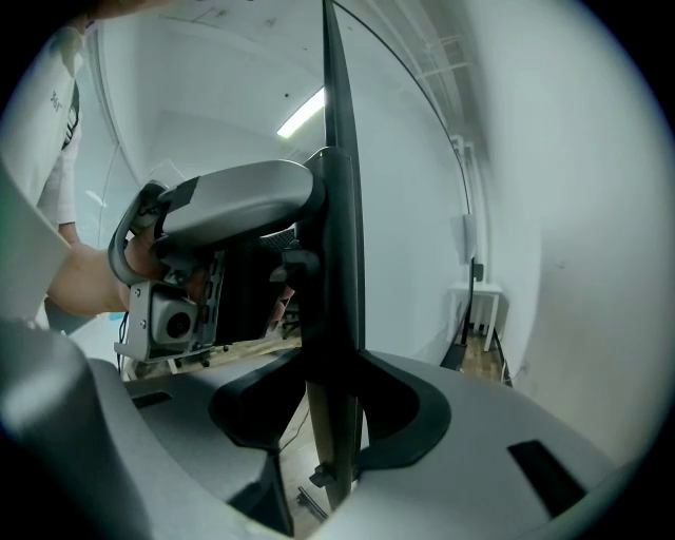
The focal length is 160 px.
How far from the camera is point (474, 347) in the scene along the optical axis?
58.76 inches

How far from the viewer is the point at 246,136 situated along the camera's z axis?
2.587 meters

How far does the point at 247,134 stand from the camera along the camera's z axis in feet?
8.499

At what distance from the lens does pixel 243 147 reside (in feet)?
8.603

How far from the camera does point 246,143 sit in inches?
104.13

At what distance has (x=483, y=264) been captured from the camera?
1.848 meters

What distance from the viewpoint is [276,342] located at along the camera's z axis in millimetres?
2067
